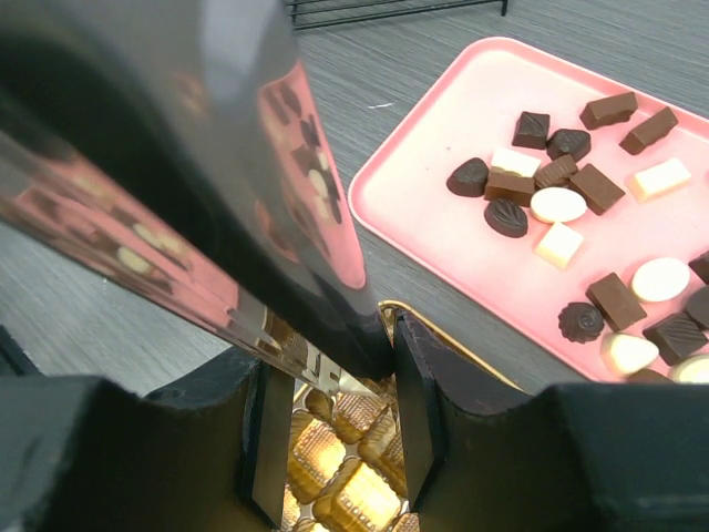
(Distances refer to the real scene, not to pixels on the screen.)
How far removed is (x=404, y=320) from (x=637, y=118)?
33.4 centimetres

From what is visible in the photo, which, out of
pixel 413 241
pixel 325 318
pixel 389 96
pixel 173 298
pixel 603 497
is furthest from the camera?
pixel 389 96

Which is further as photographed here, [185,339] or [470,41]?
[470,41]

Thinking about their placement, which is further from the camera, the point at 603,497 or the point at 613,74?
the point at 613,74

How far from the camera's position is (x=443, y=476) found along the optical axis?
0.238ft

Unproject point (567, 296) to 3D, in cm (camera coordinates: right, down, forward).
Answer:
(15.3, 2.2, 31.2)

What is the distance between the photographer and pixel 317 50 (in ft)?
1.443

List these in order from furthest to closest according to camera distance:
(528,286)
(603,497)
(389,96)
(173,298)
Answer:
1. (389,96)
2. (528,286)
3. (173,298)
4. (603,497)

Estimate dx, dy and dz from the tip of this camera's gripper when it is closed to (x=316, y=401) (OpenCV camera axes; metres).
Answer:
(-0.025, 0.075, 0.147)

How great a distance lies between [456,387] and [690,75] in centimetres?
42.0

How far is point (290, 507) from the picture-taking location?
28.2 centimetres

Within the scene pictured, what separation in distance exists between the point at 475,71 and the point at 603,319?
24.2cm

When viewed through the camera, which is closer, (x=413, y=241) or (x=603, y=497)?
(x=603, y=497)

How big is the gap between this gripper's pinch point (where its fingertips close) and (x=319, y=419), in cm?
17.7

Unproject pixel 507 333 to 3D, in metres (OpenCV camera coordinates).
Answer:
(0.110, 0.049, 0.313)

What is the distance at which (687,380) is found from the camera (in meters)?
0.269

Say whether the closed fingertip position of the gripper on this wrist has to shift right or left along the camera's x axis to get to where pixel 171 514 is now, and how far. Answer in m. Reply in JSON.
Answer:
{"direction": "left", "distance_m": 0.020}

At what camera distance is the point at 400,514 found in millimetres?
271

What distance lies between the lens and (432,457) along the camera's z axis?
0.258 feet

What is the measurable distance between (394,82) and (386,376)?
34.2 centimetres

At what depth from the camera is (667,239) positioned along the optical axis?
312 mm

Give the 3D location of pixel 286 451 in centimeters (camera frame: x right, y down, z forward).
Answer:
(-1.9, 5.1, 11.9)

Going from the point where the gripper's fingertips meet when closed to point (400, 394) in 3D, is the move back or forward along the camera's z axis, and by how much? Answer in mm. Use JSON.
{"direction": "back", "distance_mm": 18}

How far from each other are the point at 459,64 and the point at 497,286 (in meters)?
0.208

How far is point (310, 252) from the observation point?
2.88 inches

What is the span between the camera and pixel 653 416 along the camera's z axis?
0.107ft

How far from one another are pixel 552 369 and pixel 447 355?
236mm
